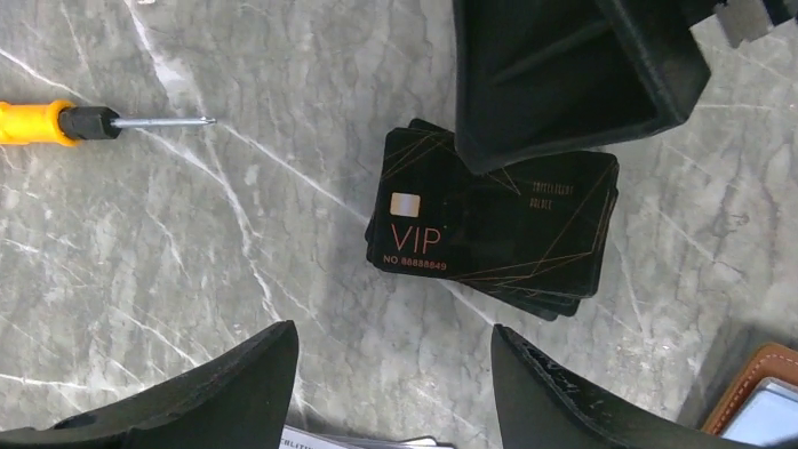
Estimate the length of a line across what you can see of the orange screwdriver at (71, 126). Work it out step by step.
Real size: about 1.7 cm
Edges: (71, 103), (71, 145)
Apparent size = 145 - 103 = 42 px
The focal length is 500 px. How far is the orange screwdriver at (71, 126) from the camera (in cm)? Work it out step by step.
Depth = focal length * real size / apparent size = 500 * 1.7 / 42 = 20.2 cm
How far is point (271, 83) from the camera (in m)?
0.202
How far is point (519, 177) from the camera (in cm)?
18.6
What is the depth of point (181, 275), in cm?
21.8
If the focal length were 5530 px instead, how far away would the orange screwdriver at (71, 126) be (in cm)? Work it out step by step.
Depth = focal length * real size / apparent size = 5530 * 1.7 / 42 = 223.8 cm
